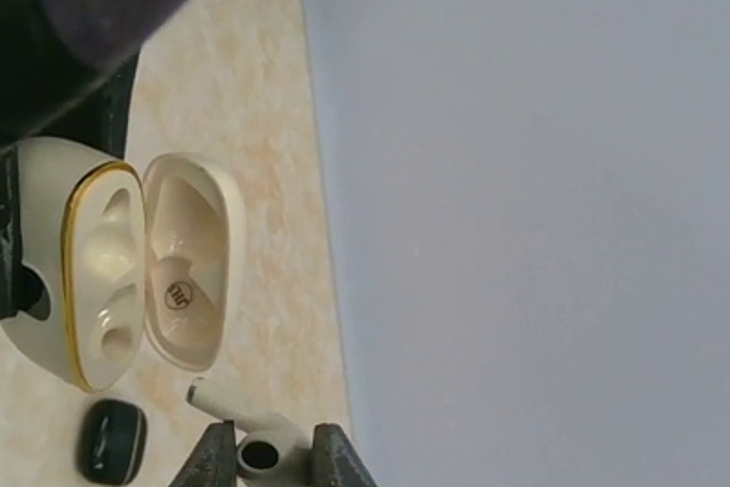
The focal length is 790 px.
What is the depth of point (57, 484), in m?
0.471
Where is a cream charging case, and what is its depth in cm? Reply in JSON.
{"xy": [136, 240], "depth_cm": 15.7}
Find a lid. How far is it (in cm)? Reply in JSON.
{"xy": [194, 209], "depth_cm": 16.1}
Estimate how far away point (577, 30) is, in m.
0.617
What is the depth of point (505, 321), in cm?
69.5
